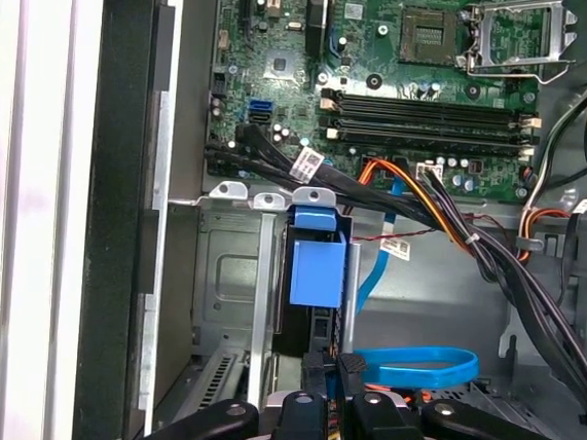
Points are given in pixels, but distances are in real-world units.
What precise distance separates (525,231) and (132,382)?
269 mm

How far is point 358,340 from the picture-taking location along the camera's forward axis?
328mm

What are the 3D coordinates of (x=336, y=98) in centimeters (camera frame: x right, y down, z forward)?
(3.1, -8.8, 29.2)

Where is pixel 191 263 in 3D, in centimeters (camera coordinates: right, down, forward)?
(-7.5, 3.2, 30.6)

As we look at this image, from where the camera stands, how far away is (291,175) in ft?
0.801

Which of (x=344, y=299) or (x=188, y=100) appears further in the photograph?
(x=188, y=100)

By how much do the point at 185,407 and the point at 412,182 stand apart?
0.623 feet

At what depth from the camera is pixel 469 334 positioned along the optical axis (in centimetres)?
32.6

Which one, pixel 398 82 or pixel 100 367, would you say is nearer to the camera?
pixel 100 367

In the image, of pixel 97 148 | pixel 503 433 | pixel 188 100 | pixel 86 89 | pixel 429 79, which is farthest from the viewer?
pixel 86 89

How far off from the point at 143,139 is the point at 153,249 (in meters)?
0.041

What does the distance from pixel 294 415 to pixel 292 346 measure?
0.068 meters

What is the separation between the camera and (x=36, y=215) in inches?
12.93

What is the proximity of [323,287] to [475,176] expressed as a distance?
196 millimetres

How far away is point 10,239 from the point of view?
0.329 m

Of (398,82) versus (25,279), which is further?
(25,279)

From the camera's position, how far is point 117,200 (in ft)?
0.490

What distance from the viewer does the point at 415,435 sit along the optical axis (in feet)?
0.300

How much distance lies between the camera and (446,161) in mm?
300

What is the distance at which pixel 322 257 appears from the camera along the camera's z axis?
166 millimetres

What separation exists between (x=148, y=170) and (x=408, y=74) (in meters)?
0.226

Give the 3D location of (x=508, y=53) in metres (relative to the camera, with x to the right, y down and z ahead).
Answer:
(0.164, -0.127, 0.303)

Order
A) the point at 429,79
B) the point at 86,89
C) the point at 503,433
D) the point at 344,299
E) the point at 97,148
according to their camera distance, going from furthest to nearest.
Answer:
the point at 86,89 > the point at 429,79 > the point at 344,299 > the point at 97,148 > the point at 503,433
